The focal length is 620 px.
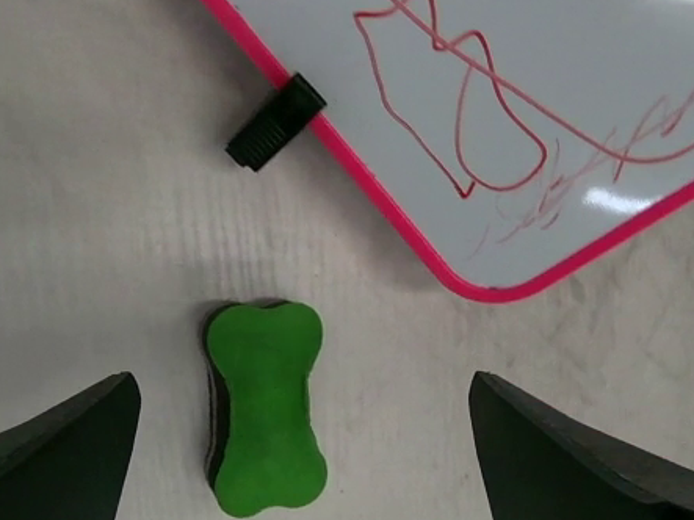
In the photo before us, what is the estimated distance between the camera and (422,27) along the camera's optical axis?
178 mm

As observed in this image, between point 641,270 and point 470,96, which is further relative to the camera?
point 641,270

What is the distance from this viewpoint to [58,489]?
0.098 meters

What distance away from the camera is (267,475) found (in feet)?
0.649

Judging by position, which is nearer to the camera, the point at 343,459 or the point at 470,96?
the point at 470,96

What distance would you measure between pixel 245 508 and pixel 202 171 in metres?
0.113

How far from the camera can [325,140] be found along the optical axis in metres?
0.193

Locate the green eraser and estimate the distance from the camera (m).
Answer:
(263, 408), 0.197 m

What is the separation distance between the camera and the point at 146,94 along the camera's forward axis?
0.196 metres

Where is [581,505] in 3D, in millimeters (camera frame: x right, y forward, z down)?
(35, 90, 36)

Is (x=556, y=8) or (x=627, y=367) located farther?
(x=627, y=367)

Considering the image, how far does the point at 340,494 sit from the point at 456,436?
54 mm

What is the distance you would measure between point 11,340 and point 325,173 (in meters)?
0.117

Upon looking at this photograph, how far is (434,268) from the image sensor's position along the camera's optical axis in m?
0.210

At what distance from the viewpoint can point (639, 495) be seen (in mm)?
78

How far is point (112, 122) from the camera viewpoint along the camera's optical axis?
19.3cm

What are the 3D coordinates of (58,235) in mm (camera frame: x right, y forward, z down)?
(-90, 188, -8)

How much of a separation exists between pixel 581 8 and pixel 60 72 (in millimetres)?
151
